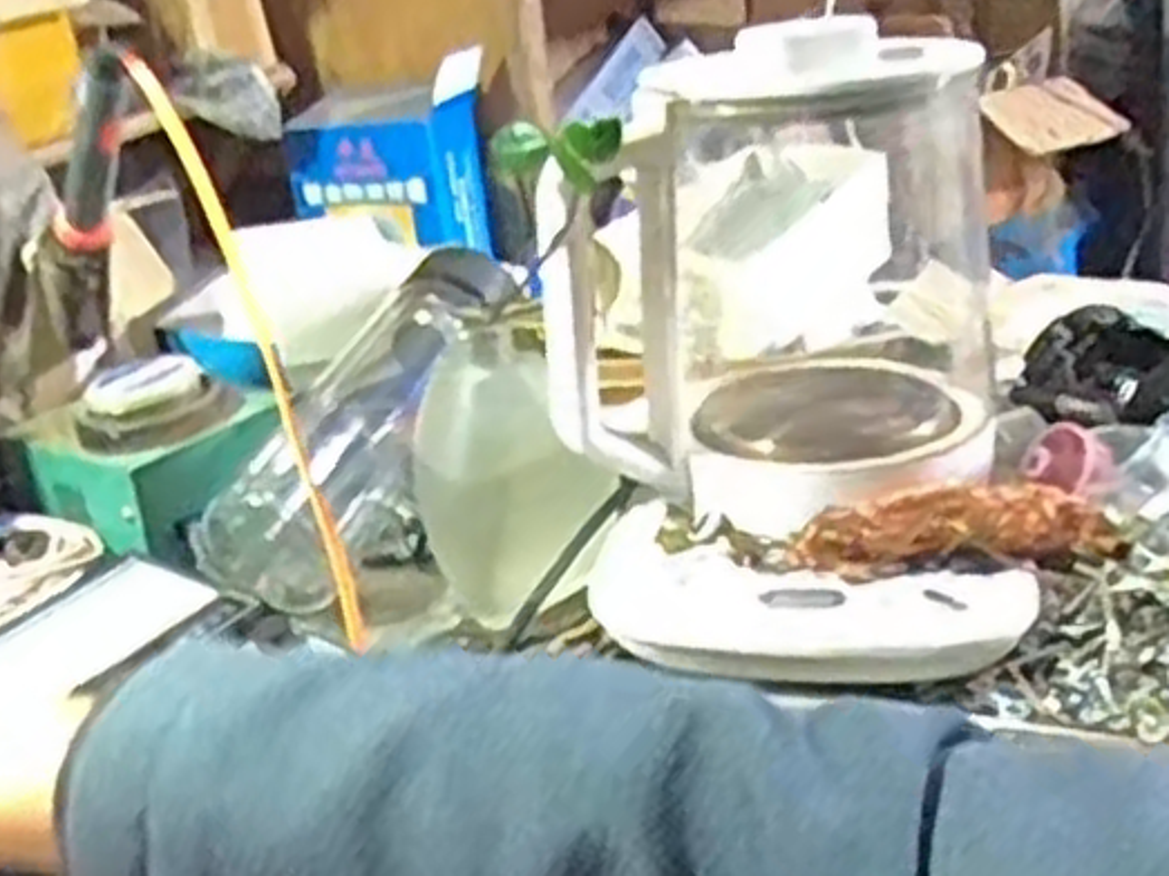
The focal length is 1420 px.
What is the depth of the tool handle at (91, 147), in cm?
60.7
